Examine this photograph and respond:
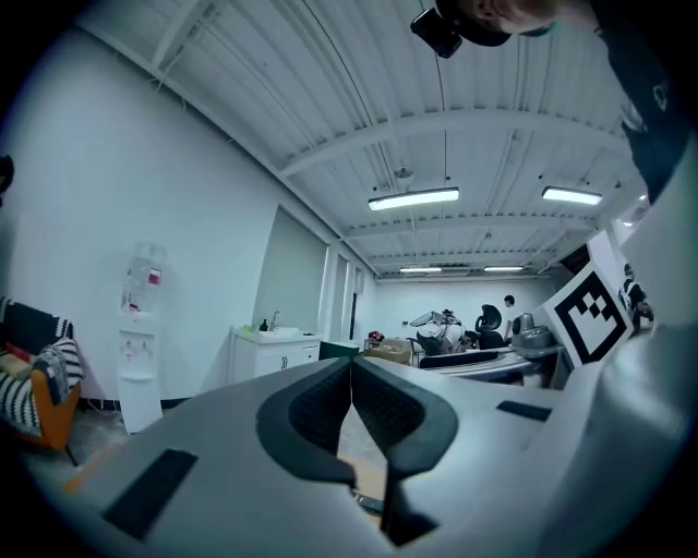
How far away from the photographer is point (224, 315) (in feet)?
4.471

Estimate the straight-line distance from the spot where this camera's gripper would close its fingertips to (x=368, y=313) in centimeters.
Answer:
465.0

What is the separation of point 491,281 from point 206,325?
6.007m

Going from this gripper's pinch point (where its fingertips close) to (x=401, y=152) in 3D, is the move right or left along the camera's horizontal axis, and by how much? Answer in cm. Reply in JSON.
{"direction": "right", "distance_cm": 53.8}

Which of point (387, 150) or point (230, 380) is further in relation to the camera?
point (387, 150)

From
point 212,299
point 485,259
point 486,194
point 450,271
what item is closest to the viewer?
point 212,299

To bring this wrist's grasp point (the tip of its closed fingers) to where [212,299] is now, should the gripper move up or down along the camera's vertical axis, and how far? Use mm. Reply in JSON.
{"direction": "down", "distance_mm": 128}

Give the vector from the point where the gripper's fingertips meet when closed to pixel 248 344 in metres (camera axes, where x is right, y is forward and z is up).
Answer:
(-0.884, 1.167, -0.527)

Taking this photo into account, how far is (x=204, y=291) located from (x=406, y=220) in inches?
122.56

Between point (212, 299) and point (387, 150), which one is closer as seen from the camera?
point (212, 299)

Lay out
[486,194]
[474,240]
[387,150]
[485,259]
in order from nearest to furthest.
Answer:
1. [387,150]
2. [486,194]
3. [474,240]
4. [485,259]

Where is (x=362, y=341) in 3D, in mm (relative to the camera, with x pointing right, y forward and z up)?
(417, 4344, -1708)

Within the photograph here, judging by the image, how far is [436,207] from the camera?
236.3cm

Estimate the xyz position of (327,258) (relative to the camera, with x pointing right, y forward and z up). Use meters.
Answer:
(-0.396, 3.294, 0.417)

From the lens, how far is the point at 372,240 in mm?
3715

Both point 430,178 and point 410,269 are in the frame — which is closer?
point 430,178

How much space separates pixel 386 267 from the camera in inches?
184.98

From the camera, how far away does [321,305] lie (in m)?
3.069

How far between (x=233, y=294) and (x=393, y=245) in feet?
11.301

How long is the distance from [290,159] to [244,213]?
874mm

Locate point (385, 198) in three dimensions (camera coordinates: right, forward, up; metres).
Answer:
(0.480, 1.928, 1.016)

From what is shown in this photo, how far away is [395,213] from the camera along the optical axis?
2.688 m

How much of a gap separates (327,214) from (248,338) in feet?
7.468

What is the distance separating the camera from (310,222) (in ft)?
8.704

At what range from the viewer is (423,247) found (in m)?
3.820

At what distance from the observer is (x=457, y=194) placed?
1593 mm

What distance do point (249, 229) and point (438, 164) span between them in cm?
232.7
